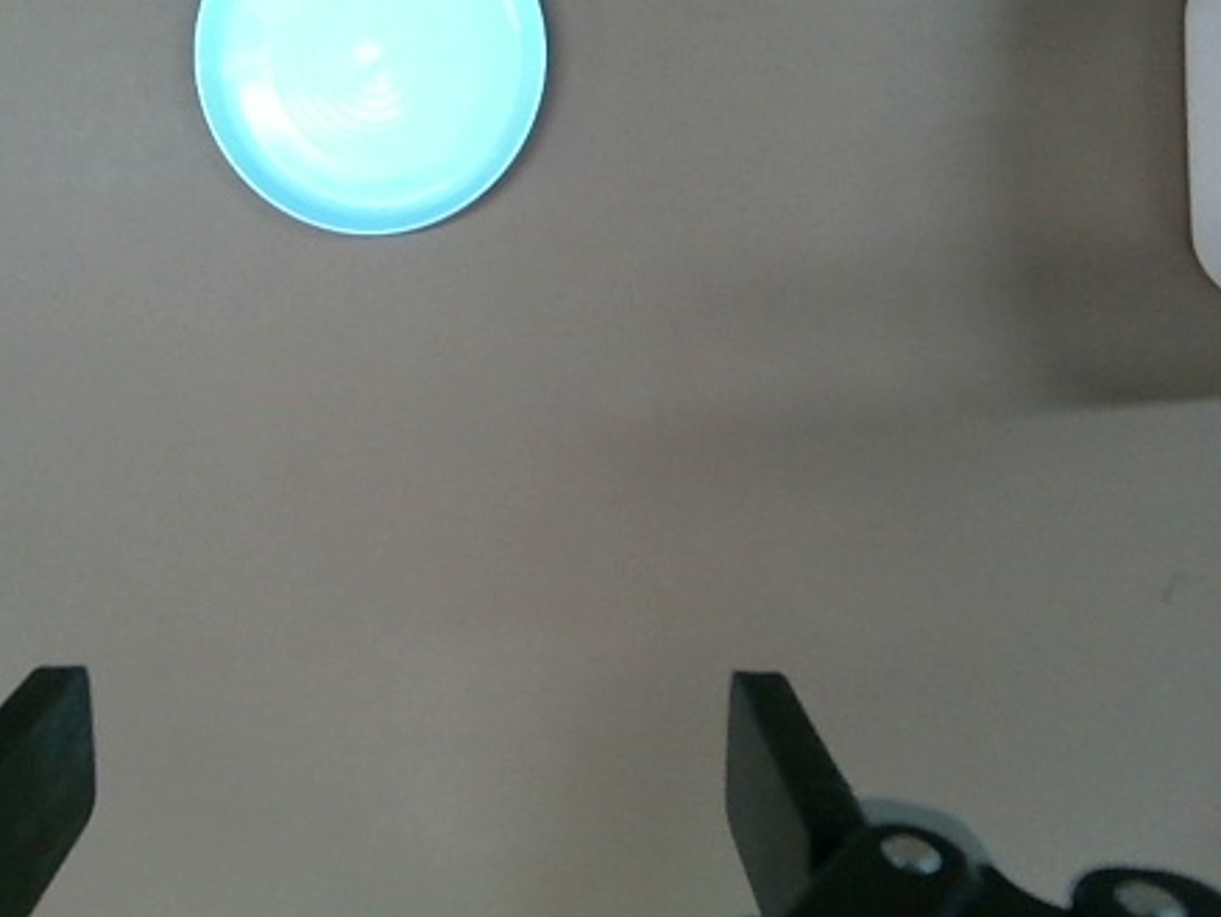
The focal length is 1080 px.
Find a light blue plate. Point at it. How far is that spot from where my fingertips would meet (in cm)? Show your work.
Where the fingertips would meet: pixel (409, 732), depth ~ 16.4 cm
Light blue plate: pixel (372, 48), depth ~ 57.6 cm
Forward = object depth - fingertip depth = 57.6 - 16.4 = 41.2 cm
Right of the fingertips ~ -4.6 cm
Down from the fingertips ~ -20.9 cm
Total distance = sqrt(forward**2 + right**2 + down**2) = sqrt(41.2**2 + (-4.6)**2 + (-20.9)**2) = 46.4 cm
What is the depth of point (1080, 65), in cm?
56.1
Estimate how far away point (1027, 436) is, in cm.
59.0
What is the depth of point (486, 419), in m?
0.60
